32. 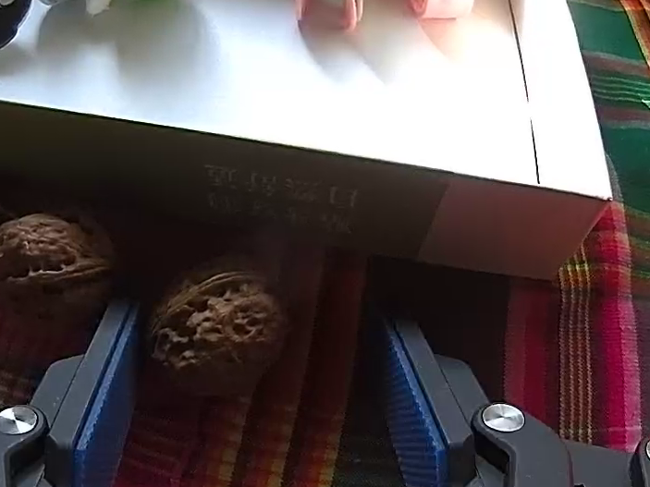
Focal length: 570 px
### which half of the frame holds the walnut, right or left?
left

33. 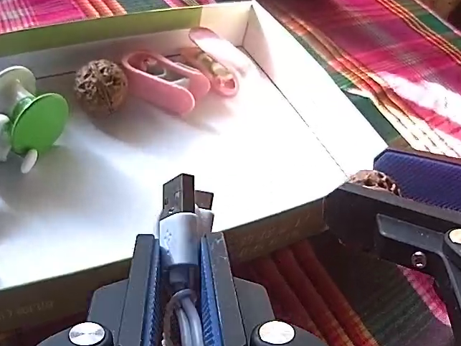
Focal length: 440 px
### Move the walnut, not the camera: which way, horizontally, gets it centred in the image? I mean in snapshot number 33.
right

